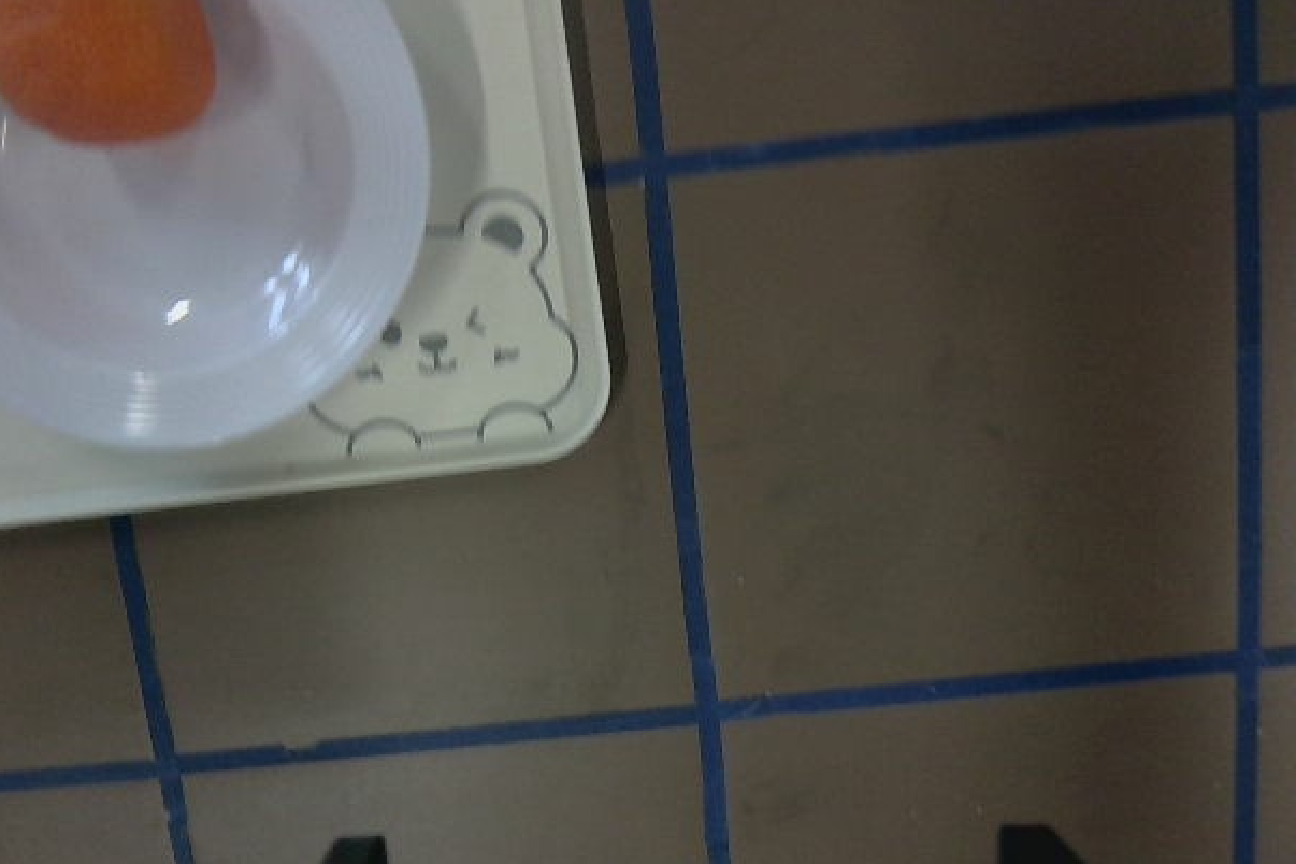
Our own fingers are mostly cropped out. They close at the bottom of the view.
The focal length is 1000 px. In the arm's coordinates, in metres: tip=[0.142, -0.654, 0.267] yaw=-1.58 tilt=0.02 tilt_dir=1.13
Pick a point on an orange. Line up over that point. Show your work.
Orange: at (99, 59)
Spot straight below the gripper: (656, 563)
Error right in the image ≈ -0.183 m
Error up in the image ≈ 0.189 m
Image right, in the arm's axes = (cos(yaw), sin(yaw)) = (cos(-1.58), sin(-1.58)) = (-0.009, -1.000)
Image up, in the arm's axes = (-sin(yaw), cos(yaw)) = (1.000, -0.009)
Move = error right × image right + error up × image up = -0.183 × (-0.009, -1.000) + 0.189 × (1.000, -0.009) = (0.191, 0.181) m
New position = tip + move = (0.142, -0.654) + (0.191, 0.181) = (0.333, -0.473) m
Distance to move = √(0.191² + 0.181²) = 0.263 m
Already lined up (within 0.02 m)? 0.263 ≥ 0.02, so no
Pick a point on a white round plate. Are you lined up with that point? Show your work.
White round plate: at (170, 291)
Spot straight below the gripper: (656, 563)
Error right in the image ≈ -0.198 m
Error up in the image ≈ 0.121 m
Image right, in the arm's axes = (cos(yaw), sin(yaw)) = (cos(-1.58), sin(-1.58)) = (-0.009, -1.000)
Image up, in the arm's axes = (-sin(yaw), cos(yaw)) = (1.000, -0.009)
Move = error right × image right + error up × image up = -0.198 × (-0.009, -1.000) + 0.121 × (1.000, -0.009) = (0.123, 0.197) m
New position = tip + move = (0.142, -0.654) + (0.123, 0.197) = (0.265, -0.457) m
Distance to move = √(0.123² + 0.197²) = 0.232 m
Lined up (within 0.02 m)? 0.232 ≥ 0.02, so no
